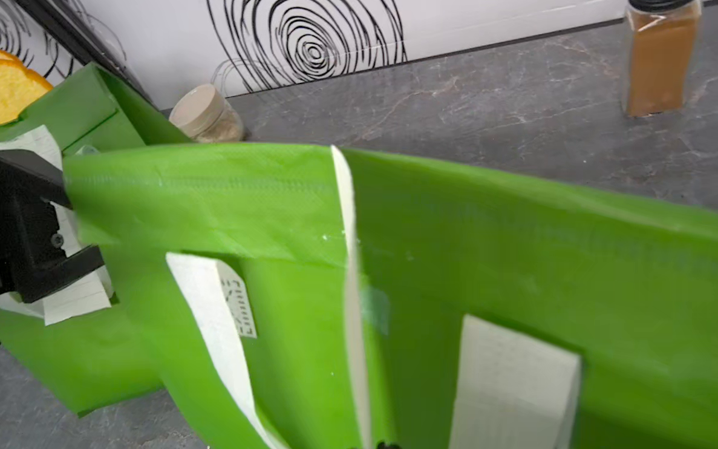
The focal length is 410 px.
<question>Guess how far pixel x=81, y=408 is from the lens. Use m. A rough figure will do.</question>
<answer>~0.41 metres</answer>
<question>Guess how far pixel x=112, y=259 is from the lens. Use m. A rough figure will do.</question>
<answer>~0.18 metres</answer>
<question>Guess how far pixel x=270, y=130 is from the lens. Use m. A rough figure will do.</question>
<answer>~0.59 metres</answer>
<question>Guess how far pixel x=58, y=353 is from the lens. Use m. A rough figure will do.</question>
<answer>~0.36 metres</answer>
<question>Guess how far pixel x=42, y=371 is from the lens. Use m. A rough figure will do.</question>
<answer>~0.38 metres</answer>
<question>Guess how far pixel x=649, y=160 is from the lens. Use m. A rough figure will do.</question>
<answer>~0.32 metres</answer>
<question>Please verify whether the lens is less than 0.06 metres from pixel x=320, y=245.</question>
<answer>No</answer>
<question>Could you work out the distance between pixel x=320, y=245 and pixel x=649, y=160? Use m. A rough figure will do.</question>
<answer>~0.32 metres</answer>
